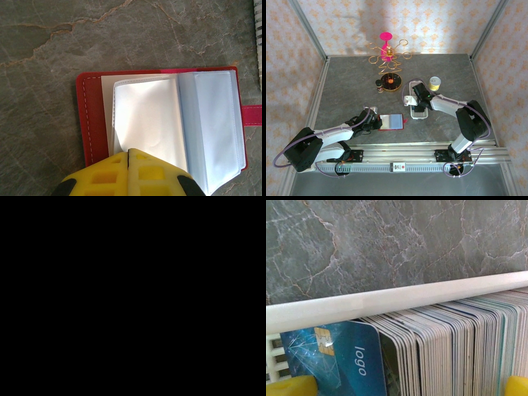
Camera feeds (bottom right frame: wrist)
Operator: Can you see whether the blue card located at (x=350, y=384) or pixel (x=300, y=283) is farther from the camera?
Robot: pixel (x=300, y=283)
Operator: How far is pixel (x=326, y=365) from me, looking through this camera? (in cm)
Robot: around 8.1 centimetres
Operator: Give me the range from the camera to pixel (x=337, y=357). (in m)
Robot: around 0.076 metres
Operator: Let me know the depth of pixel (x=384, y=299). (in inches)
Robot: around 2.8 inches
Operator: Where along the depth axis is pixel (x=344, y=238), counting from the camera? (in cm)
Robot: around 10.2 centimetres
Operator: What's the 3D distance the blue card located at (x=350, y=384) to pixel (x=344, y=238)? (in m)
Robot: around 0.064 metres
